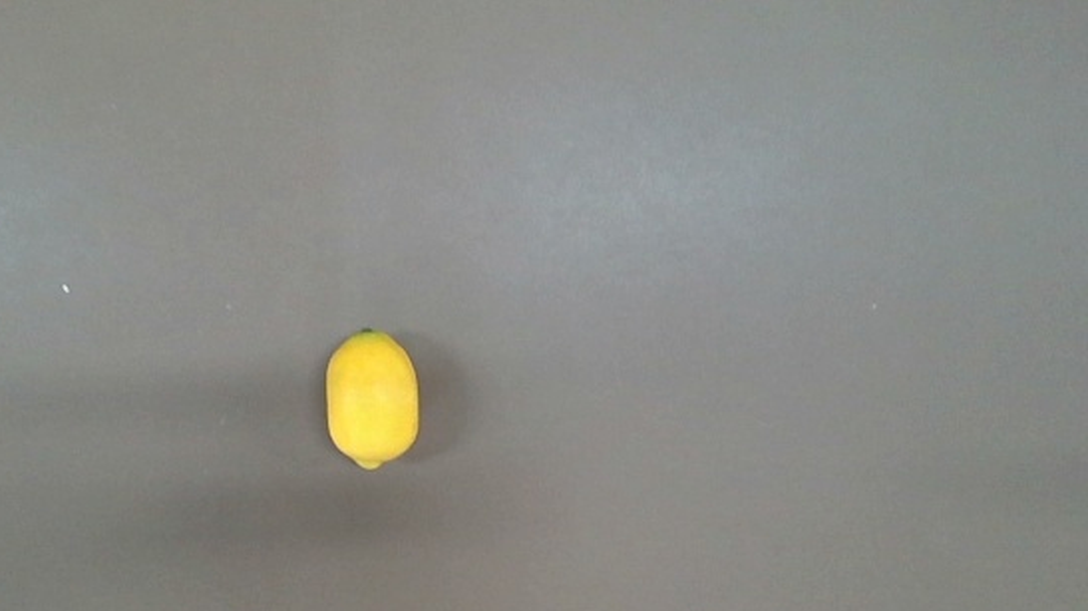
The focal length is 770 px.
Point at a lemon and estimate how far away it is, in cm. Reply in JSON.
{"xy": [374, 405], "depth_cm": 48.4}
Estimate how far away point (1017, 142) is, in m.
0.495
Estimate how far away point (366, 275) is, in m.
0.531
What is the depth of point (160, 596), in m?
0.575
